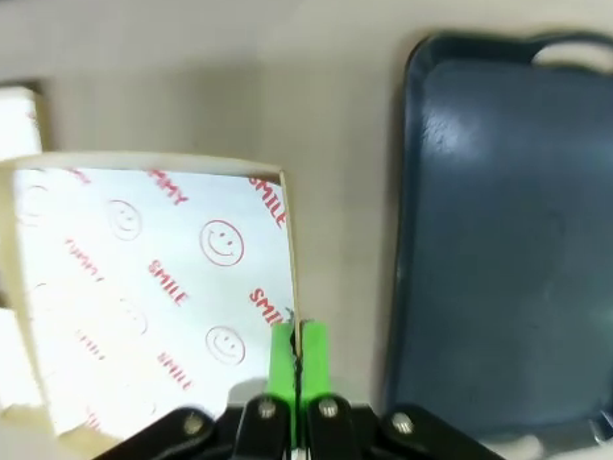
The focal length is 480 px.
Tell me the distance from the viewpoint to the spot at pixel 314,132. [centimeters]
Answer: 33.1cm
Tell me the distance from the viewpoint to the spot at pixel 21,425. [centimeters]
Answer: 41.4cm
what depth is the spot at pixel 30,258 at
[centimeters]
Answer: 16.0cm
